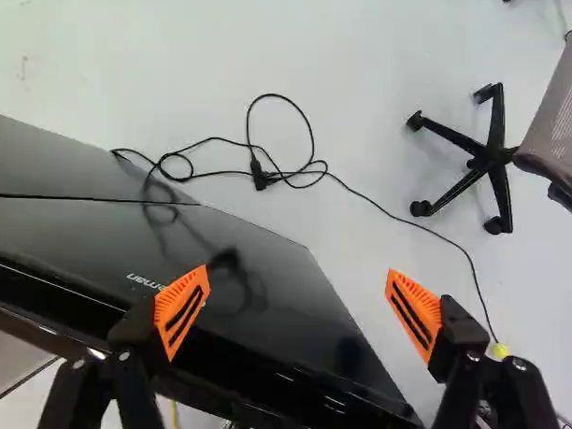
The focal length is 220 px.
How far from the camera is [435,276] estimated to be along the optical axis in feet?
3.20

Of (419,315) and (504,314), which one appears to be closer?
(419,315)

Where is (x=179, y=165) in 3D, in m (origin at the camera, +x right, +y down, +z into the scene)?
(-0.431, -0.197, 0.938)

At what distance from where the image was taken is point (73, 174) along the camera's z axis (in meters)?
0.44

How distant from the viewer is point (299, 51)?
0.95m

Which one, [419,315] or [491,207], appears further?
[491,207]

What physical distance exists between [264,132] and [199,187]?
354 mm

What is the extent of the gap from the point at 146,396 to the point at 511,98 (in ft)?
5.05

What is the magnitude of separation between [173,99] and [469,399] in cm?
113.6

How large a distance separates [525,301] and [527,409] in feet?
4.77

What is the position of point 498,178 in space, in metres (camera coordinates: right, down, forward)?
(0.836, -0.140, 0.834)

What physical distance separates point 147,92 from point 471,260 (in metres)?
1.58

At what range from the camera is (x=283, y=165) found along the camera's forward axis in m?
0.95

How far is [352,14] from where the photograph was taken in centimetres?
95.2

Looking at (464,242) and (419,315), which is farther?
(464,242)

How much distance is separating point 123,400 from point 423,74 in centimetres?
129.8

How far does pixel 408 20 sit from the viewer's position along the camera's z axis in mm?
959

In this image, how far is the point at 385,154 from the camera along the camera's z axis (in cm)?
96.4

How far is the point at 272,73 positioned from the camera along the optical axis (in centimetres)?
94.7

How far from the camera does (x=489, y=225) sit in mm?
949

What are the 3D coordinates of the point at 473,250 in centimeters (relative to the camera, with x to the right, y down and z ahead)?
(86.8, 16.9, 97.9)
